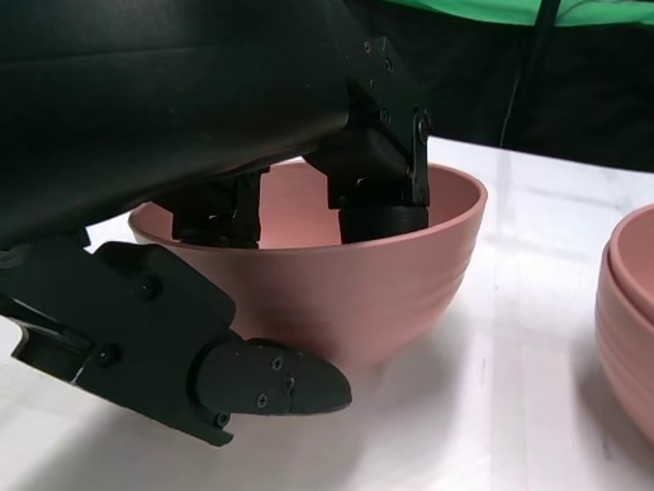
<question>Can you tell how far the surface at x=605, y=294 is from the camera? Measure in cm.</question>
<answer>15.9 cm or so.</answer>
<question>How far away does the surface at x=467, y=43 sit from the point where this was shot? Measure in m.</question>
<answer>Maybe 0.674 m.</answer>
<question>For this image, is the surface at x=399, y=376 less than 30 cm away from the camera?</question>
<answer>Yep.</answer>
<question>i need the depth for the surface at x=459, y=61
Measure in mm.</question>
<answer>Approximately 687 mm.</answer>
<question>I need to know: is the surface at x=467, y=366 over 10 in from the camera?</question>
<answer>Nope.</answer>
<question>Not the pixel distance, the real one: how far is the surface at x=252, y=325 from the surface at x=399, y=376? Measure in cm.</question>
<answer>approx 7.9 cm</answer>
